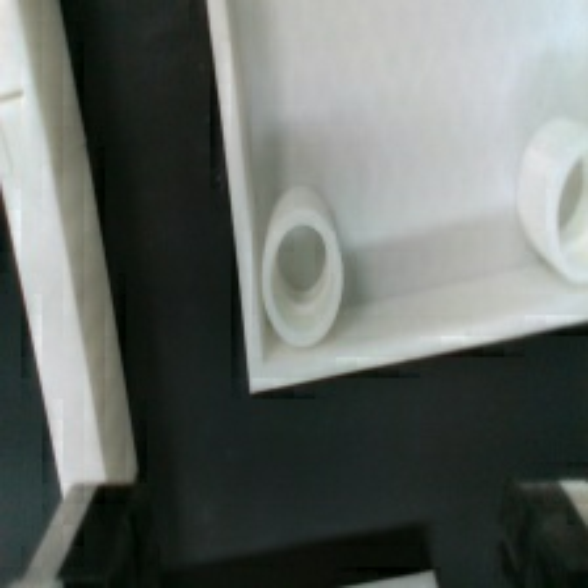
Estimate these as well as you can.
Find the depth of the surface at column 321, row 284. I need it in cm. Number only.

18.4

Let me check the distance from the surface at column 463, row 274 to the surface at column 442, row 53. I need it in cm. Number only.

5.7

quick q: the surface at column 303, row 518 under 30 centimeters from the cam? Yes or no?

Yes

